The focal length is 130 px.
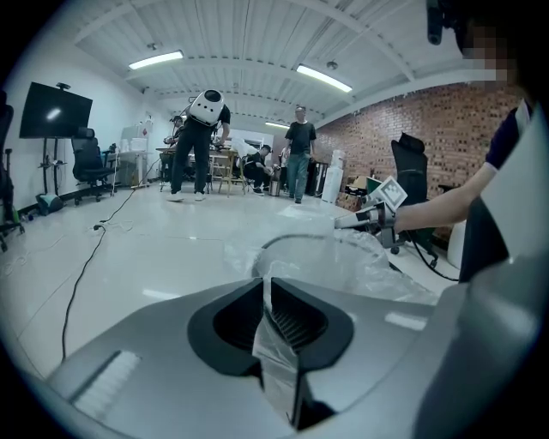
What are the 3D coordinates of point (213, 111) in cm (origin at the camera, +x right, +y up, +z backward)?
(-58.8, 108.9, -102.1)

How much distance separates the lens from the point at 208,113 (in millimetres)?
1015

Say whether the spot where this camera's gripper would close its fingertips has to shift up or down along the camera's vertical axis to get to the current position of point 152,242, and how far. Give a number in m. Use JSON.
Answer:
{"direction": "down", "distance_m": 0.075}

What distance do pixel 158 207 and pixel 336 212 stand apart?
2.367 m

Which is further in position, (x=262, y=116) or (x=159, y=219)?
(x=262, y=116)

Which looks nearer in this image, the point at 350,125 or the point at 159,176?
the point at 350,125

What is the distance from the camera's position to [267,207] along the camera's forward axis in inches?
62.29

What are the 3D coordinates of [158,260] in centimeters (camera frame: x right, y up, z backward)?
(-48.8, -18.2, -43.9)

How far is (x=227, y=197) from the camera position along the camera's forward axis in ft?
6.214

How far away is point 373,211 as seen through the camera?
257 mm

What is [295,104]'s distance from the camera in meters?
3.306

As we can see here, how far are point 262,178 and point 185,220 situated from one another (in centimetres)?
194.4

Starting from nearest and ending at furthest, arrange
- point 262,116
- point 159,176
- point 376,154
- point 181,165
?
point 181,165
point 376,154
point 159,176
point 262,116

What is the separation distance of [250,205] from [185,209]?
2.394 ft

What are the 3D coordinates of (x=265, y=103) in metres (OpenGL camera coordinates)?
(-0.192, 3.773, -3.407)

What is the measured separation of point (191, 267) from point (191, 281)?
0.078m

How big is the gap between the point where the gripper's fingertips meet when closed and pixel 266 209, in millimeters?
1373

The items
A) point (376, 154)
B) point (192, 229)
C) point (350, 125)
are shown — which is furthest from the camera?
point (350, 125)

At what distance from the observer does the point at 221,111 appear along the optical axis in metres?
1.162

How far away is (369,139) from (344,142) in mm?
786

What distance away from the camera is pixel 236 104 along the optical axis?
3511mm

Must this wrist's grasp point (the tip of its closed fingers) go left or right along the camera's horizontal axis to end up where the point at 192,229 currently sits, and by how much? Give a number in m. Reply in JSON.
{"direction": "left", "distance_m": 0.521}

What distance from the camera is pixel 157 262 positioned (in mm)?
426

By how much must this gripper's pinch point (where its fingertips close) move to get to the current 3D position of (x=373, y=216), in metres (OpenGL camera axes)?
(0.230, 0.058, -0.145)

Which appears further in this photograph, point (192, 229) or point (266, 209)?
point (266, 209)

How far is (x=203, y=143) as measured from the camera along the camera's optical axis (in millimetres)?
1300

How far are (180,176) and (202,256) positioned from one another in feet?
4.059
